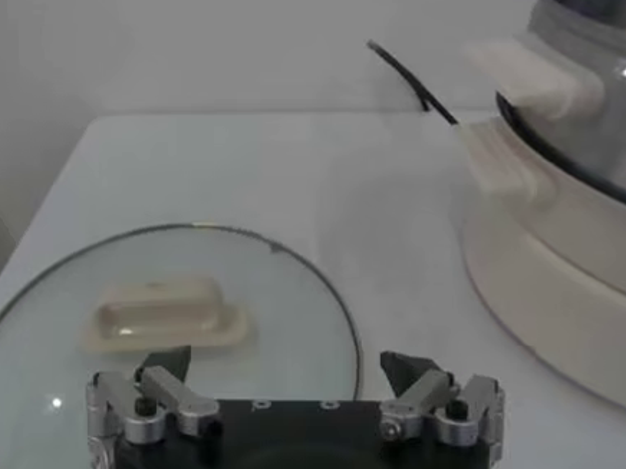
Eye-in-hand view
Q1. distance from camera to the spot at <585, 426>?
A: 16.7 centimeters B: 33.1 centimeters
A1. B

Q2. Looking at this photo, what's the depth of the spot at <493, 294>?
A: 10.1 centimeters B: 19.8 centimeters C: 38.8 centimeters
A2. C

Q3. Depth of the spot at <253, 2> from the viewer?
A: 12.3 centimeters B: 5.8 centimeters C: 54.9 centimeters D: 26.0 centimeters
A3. C

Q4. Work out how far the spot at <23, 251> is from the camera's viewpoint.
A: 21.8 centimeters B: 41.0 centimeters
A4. B

